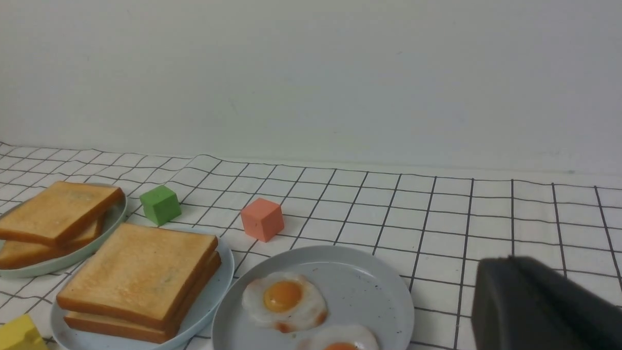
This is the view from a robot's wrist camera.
Of pixel (399, 105) and the grey plate @ (374, 295), nearest the camera position is the grey plate @ (374, 295).
Pixel (491, 209) has a depth from the camera of 0.55 m.
From where the picture was taken, pixel (3, 260) is about 0.57 m away.
The Euclidean distance from the grey plate @ (374, 295) to pixel (399, 105) measures 0.27 m.
Pixel (530, 247) sits 0.49 m from the camera.
Of the two, pixel (534, 58) and pixel (293, 123), the one nearest the camera is pixel (534, 58).
